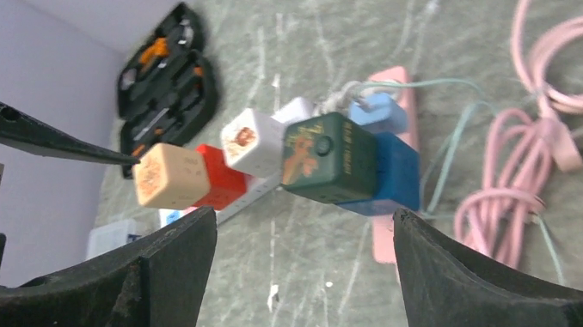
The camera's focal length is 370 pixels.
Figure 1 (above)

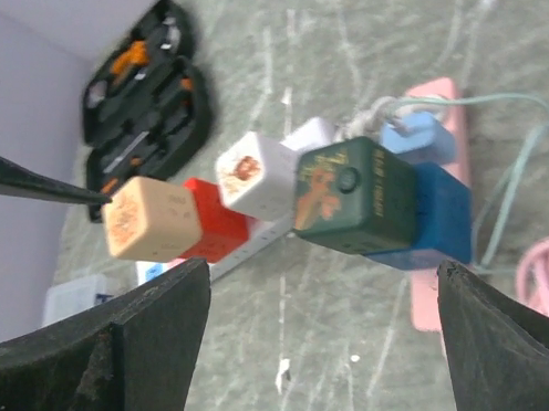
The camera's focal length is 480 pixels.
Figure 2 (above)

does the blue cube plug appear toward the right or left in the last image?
right
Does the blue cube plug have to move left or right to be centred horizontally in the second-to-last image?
left
